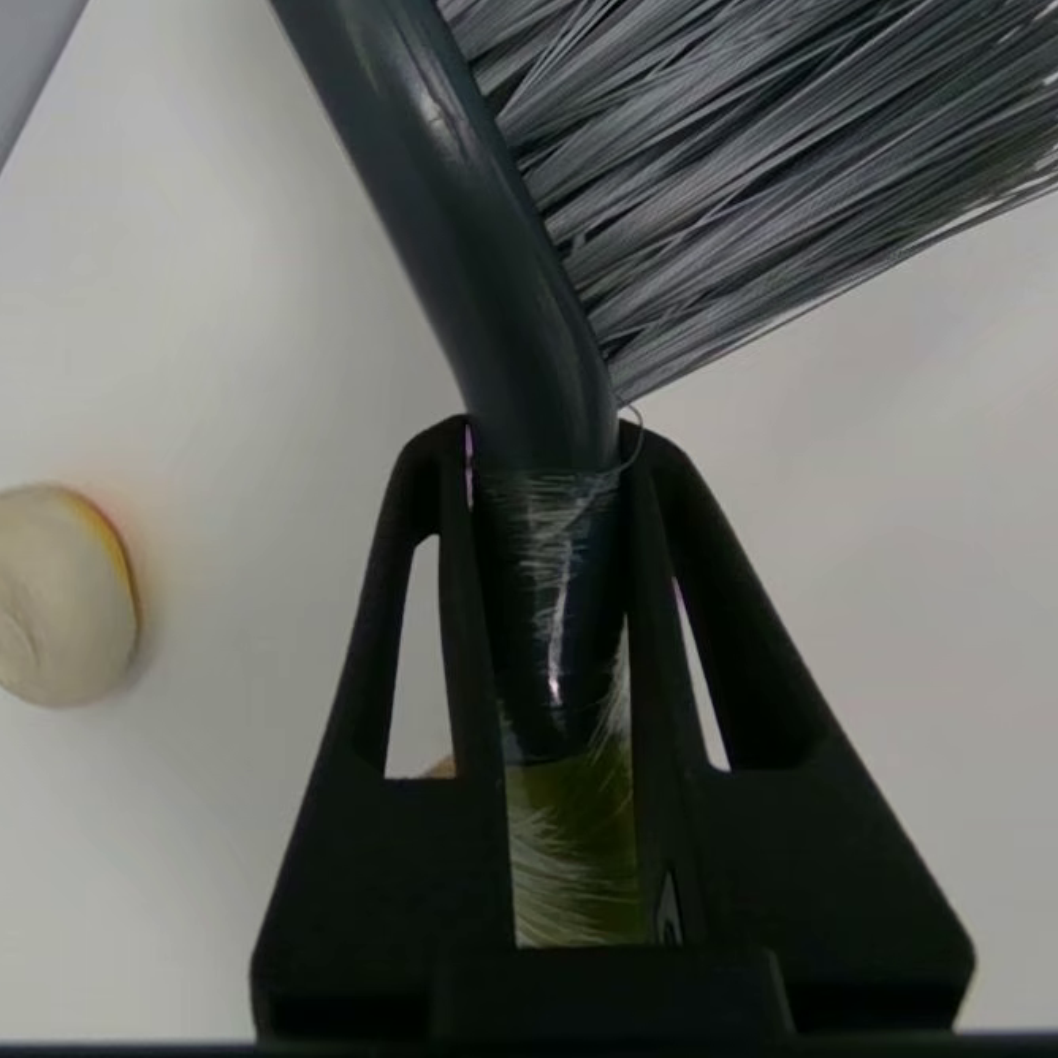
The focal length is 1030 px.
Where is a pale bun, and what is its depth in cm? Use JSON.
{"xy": [45, 596], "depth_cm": 29.8}
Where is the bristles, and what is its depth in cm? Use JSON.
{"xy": [756, 122], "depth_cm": 10.6}
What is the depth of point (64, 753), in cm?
34.9
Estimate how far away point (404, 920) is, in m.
0.067
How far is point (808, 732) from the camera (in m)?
0.079
